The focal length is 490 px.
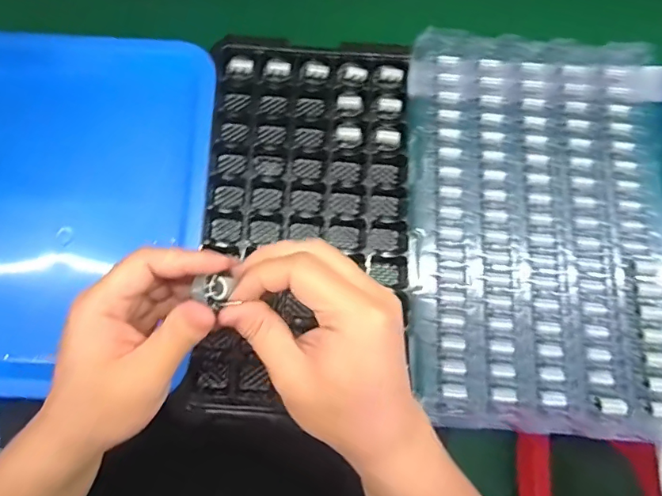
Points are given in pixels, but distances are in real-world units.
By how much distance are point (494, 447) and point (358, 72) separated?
102.2 centimetres

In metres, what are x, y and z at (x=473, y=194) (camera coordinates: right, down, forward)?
(0.134, -0.054, 0.482)

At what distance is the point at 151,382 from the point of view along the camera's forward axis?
10.98 inches

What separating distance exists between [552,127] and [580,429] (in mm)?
273

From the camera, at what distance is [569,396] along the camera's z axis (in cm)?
46.3

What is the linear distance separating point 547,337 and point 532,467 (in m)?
0.765

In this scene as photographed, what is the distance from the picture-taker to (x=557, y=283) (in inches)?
18.90

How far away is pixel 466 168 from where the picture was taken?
48.4cm

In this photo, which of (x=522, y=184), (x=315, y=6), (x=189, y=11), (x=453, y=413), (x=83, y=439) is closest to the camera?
(x=83, y=439)

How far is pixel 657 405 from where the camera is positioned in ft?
1.530

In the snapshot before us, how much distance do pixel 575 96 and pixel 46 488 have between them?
21.79 inches

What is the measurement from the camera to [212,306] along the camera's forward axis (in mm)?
287

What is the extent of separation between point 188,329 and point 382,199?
261 mm

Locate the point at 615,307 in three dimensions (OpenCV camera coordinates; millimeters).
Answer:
(251, 48, 481)

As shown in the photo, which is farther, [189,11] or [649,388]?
[189,11]

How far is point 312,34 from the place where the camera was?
684mm

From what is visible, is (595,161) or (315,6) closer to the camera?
(595,161)

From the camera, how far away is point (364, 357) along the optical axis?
267 mm

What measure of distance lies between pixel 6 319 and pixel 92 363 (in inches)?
15.24

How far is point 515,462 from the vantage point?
1193 mm

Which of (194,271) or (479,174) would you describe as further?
(479,174)

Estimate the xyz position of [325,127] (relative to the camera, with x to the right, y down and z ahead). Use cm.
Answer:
(-0.6, -12.0, 46.8)

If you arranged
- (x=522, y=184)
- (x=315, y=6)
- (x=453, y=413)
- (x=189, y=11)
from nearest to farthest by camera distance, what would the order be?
1. (x=453, y=413)
2. (x=522, y=184)
3. (x=189, y=11)
4. (x=315, y=6)
